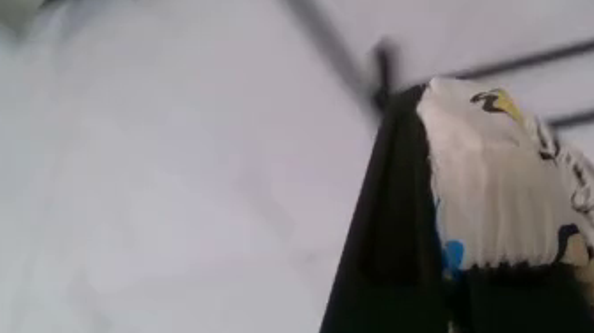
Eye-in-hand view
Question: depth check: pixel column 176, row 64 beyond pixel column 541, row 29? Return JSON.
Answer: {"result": true}

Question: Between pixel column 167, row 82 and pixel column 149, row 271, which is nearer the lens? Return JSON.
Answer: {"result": "pixel column 149, row 271"}

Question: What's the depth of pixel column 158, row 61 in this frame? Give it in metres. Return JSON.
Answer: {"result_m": 1.50}

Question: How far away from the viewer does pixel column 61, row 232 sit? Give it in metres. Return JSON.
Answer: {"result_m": 1.38}

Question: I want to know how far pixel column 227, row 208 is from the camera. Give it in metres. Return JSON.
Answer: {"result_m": 1.20}

